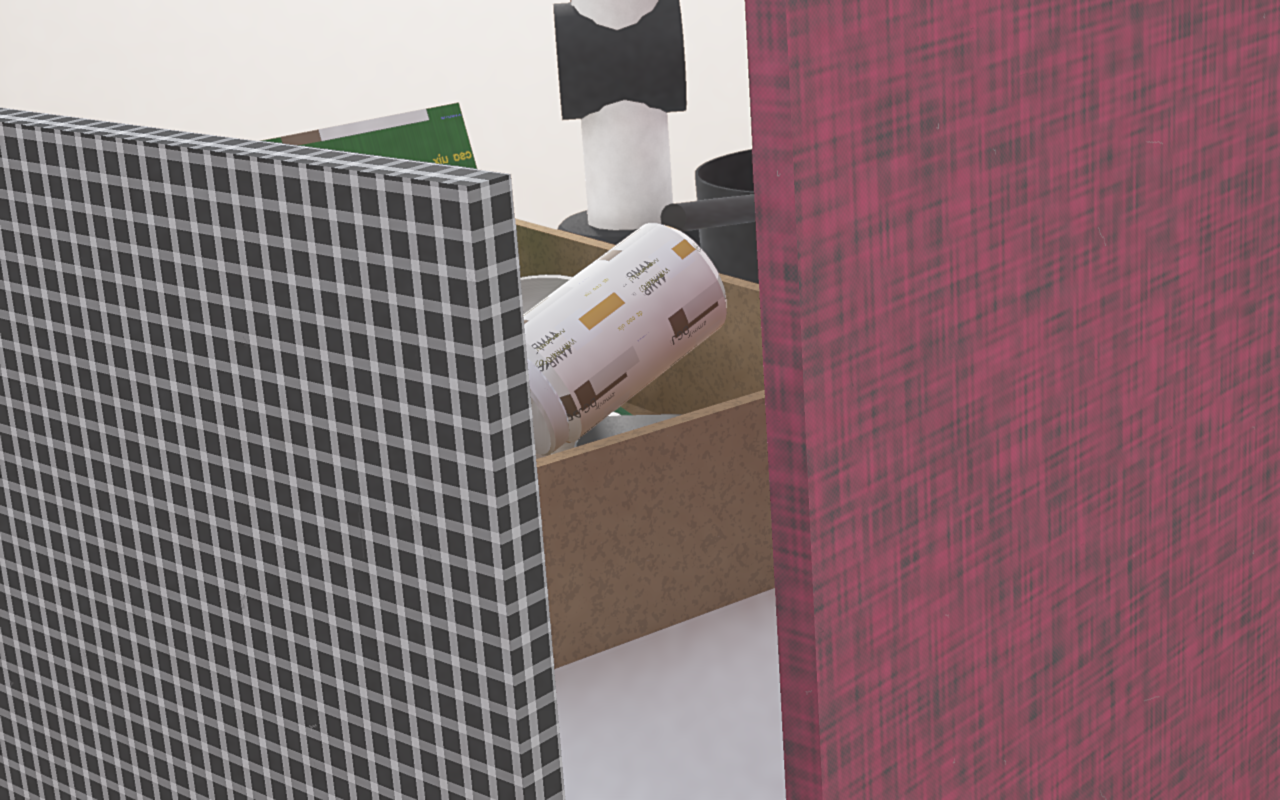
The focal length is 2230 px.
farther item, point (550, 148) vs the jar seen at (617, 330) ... point (550, 148)
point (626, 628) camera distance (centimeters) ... 127
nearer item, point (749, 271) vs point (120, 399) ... point (120, 399)
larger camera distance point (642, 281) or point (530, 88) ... point (530, 88)
